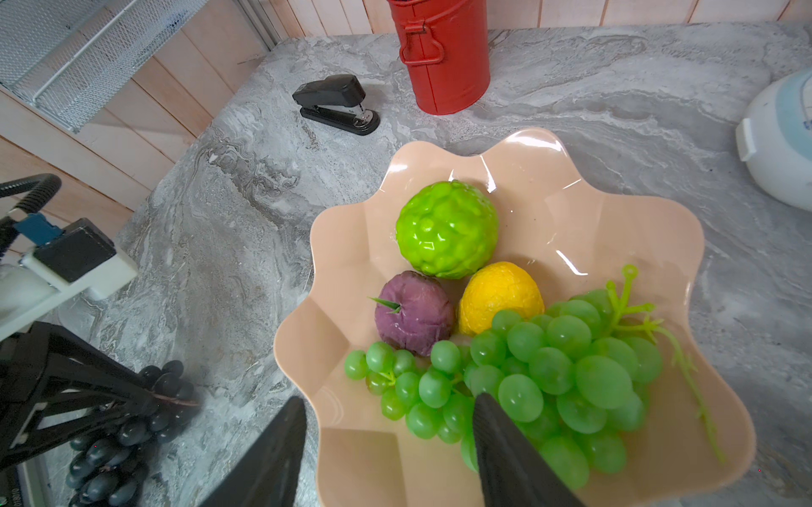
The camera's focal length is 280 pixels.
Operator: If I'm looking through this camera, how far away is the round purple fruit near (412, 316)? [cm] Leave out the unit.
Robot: 18.4
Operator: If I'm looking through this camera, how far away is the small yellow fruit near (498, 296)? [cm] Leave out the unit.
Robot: 17.4
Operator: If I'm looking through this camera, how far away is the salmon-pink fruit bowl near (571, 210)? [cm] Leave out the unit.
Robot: 19.4
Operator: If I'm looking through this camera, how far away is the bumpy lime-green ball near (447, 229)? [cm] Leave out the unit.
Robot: 17.8
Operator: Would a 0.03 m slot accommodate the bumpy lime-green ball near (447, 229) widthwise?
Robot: No
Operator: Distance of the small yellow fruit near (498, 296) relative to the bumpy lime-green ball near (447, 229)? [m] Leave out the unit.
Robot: 0.049
